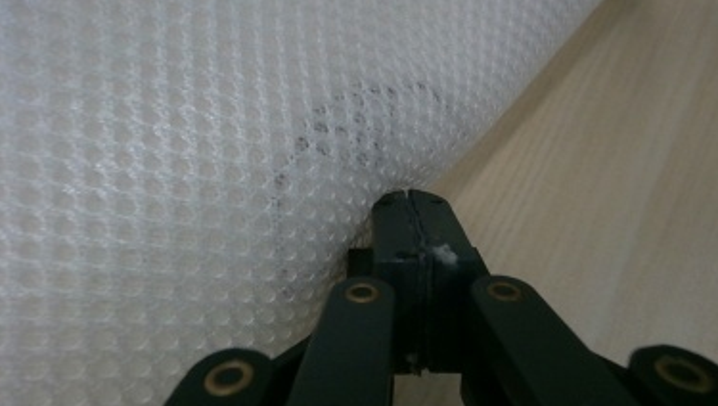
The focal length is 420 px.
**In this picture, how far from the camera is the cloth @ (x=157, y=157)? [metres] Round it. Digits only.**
0.07

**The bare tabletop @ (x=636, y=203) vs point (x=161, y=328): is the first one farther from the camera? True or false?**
True

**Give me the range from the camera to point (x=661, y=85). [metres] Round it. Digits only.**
0.13

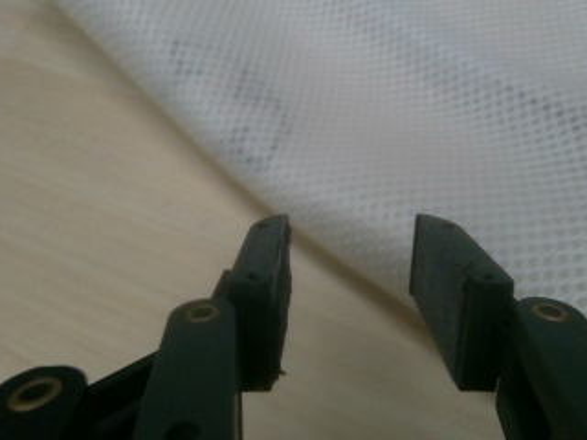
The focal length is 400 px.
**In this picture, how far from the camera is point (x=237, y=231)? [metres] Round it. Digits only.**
0.16

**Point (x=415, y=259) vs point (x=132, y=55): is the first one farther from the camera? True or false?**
False

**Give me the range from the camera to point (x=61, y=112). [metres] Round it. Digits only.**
0.19

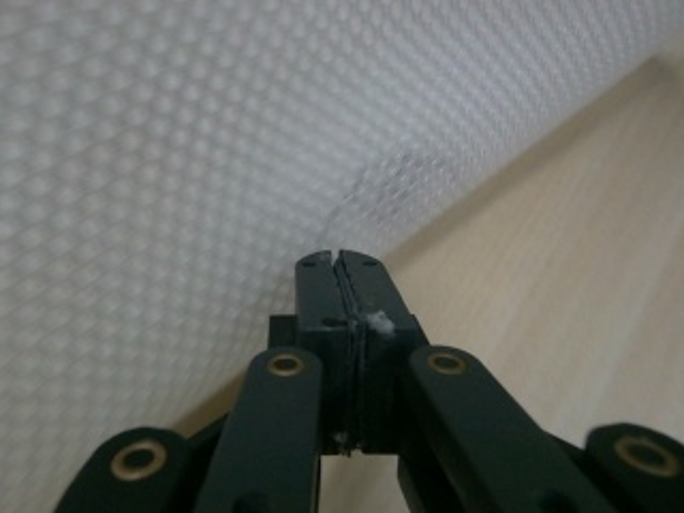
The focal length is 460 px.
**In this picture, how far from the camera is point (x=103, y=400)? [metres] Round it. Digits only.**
0.08

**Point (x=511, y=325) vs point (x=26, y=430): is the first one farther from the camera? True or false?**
True

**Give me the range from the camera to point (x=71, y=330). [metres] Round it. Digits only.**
0.08

